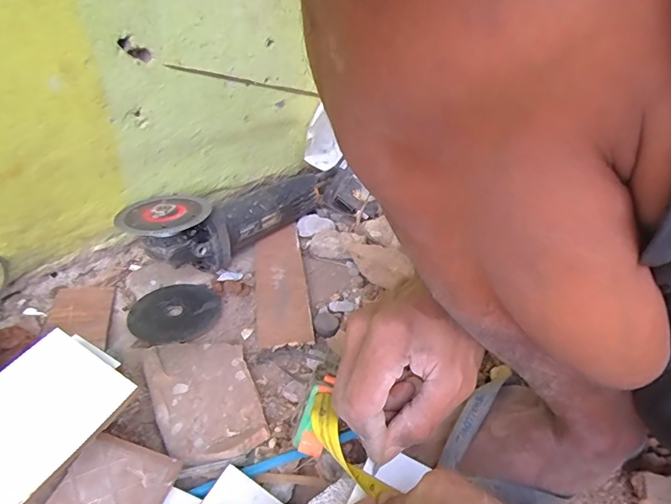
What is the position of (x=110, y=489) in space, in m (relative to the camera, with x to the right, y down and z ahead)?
(-0.157, 0.165, 0.308)

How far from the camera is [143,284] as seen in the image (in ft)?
1.73

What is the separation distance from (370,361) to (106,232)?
0.42 metres

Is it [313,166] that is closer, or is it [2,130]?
[2,130]

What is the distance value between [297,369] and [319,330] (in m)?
0.05

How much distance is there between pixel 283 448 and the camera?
1.251 ft

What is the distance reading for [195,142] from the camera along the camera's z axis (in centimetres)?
54.9

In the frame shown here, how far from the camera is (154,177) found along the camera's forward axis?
1.755 ft

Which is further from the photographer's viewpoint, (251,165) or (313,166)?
(313,166)

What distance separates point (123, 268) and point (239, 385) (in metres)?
0.25

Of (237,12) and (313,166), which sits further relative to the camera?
(313,166)

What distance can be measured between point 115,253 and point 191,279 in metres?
0.10

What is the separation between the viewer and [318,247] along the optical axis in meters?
0.59

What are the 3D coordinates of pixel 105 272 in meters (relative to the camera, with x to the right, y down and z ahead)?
(-0.282, 0.026, 0.543)

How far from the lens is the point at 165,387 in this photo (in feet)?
1.31

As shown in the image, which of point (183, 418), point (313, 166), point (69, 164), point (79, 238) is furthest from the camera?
point (313, 166)

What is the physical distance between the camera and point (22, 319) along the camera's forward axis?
1.554 feet

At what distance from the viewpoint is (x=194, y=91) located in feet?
1.68

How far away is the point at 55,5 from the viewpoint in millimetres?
373

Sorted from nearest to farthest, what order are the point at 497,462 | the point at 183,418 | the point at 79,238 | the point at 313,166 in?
1. the point at 497,462
2. the point at 183,418
3. the point at 79,238
4. the point at 313,166

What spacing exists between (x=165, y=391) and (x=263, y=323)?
0.403 ft

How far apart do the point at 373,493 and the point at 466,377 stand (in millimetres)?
87

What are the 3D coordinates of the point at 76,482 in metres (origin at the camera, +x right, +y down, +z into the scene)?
(-0.179, 0.159, 0.306)
